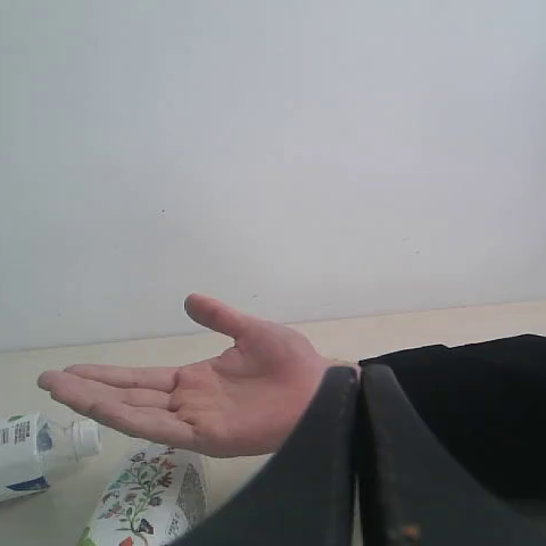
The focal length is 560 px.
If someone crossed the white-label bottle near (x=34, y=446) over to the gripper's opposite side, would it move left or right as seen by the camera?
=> right
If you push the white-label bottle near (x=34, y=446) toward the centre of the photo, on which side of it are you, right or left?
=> left
